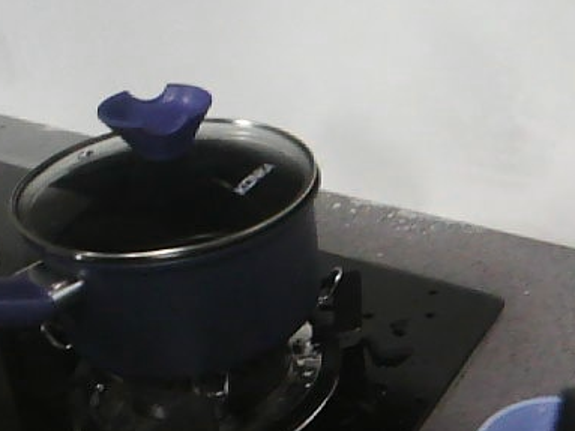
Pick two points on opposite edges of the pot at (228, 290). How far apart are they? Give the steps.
Real size ≈ 15.4 cm
Opposite edges: (98, 367), (150, 99)
Size in pixels = √((150 − 98)² + (367 − 99)²) = 273 px
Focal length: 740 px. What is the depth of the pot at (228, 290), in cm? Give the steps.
Distance = focal length × real size / size in pixels = 740 × 15.4 / 273 = 41.7 cm
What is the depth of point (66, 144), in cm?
82.7
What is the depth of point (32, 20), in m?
0.82
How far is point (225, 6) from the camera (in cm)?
68.3
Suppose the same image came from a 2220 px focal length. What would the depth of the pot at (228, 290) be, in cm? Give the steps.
Distance = focal length × real size / size in pixels = 2220 × 15.4 / 273 = 125.2 cm
